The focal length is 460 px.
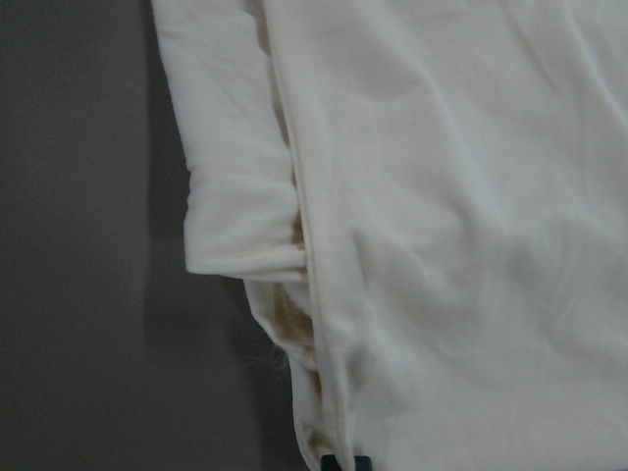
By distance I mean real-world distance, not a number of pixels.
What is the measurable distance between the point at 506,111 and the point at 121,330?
0.168 m

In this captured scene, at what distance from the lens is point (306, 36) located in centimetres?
16.6

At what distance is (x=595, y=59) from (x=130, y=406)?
0.743 feet

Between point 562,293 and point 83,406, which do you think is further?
point 562,293

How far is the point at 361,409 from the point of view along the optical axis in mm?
159

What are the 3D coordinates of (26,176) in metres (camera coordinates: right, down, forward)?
(-0.094, -0.020, 0.148)

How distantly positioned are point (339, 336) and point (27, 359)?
10.1cm

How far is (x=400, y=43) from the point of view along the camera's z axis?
174 millimetres

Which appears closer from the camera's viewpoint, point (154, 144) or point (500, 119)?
point (154, 144)

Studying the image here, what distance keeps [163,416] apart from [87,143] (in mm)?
95

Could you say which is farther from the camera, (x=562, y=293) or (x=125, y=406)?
(x=562, y=293)

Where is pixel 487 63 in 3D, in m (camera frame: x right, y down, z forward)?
(0.070, -0.071, 0.185)

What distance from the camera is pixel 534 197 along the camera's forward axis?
7.11 inches

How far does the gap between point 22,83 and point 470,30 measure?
0.166 metres

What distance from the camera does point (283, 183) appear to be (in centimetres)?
15.3

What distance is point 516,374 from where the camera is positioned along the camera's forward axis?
179 mm

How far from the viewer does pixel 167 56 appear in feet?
0.498

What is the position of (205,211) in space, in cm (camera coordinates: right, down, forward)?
(-3.4, -0.8, 14.1)

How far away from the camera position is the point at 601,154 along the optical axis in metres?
0.188

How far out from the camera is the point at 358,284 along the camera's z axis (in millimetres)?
155
